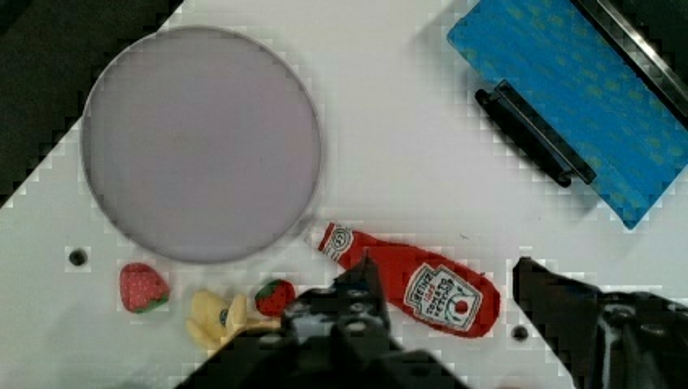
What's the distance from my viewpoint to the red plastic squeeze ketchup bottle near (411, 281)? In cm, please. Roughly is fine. 50
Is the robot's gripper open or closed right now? Open
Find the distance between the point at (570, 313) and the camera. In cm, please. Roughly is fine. 14
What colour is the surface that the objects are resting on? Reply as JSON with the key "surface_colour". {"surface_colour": "white"}
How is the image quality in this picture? Low, with blocky compression artifacts
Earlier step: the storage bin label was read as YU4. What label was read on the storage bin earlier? YU4
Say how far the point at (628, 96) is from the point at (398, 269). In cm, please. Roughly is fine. 30
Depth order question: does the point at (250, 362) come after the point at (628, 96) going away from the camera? no
